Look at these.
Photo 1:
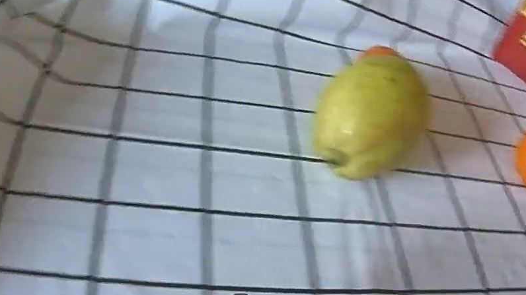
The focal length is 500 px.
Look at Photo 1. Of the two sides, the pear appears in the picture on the right.
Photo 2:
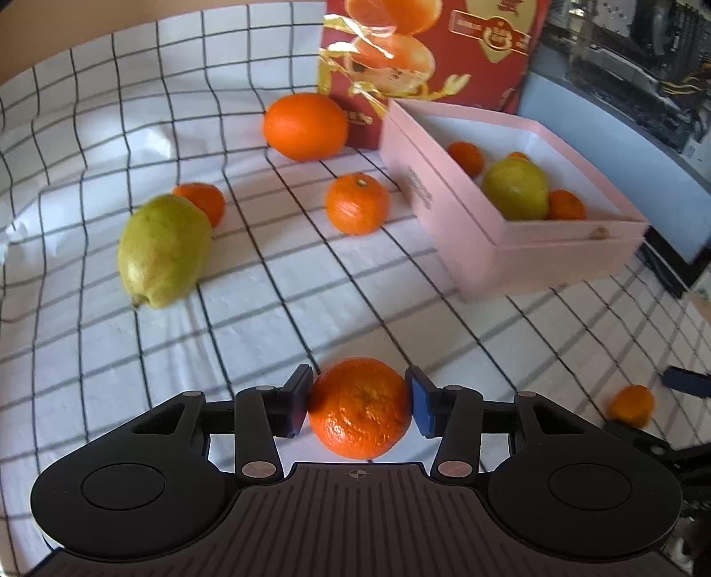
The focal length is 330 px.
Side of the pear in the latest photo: left.
